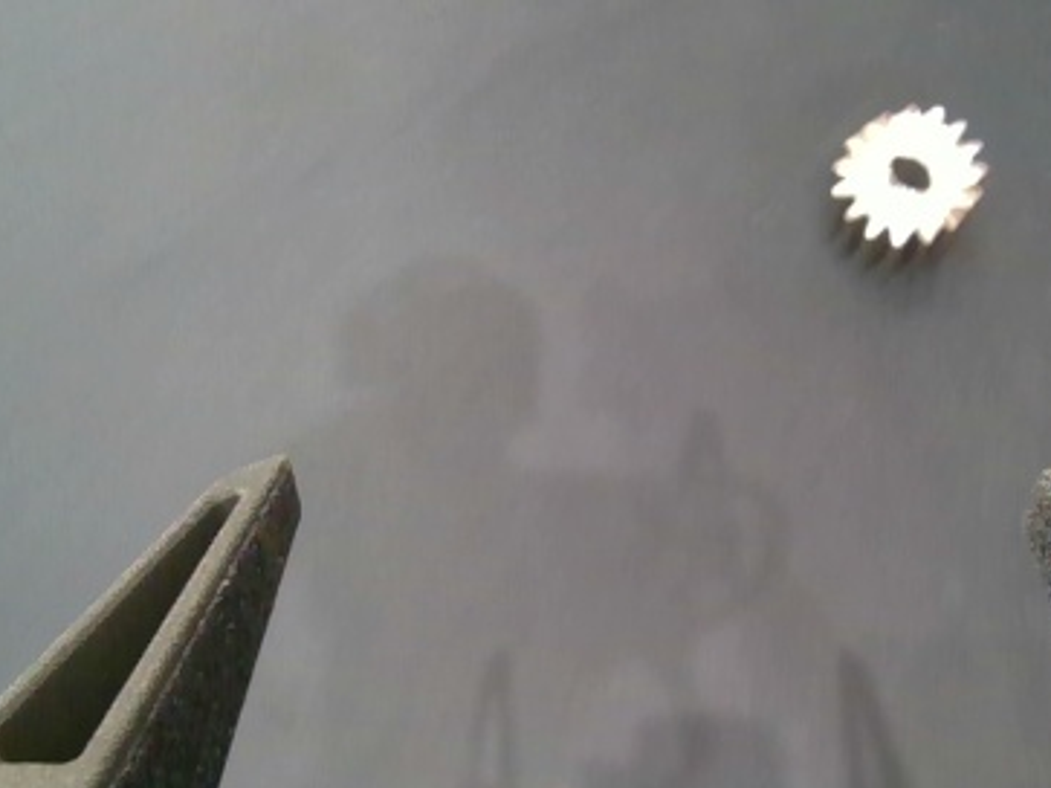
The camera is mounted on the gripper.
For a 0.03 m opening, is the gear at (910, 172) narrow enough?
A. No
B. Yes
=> A
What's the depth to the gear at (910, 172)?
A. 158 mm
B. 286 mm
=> B
